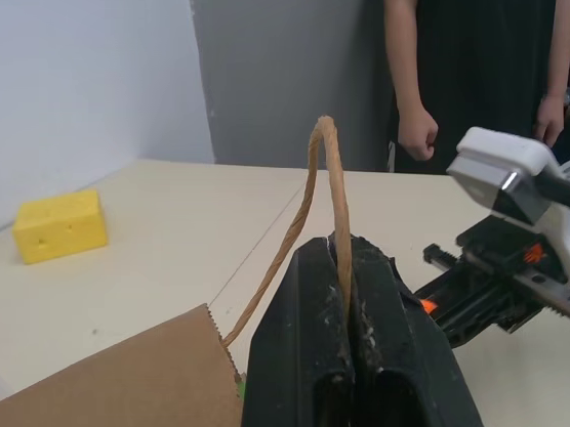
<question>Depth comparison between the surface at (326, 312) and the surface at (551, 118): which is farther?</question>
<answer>the surface at (551, 118)</answer>
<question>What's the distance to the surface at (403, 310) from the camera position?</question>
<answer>about 6.4 cm</answer>
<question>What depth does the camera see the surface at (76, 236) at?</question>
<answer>about 53.7 cm</answer>
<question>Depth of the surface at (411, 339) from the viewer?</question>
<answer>about 5.9 cm</answer>
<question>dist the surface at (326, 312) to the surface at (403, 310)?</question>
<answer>about 1.3 cm</answer>
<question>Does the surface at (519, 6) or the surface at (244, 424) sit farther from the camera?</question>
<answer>the surface at (519, 6)</answer>
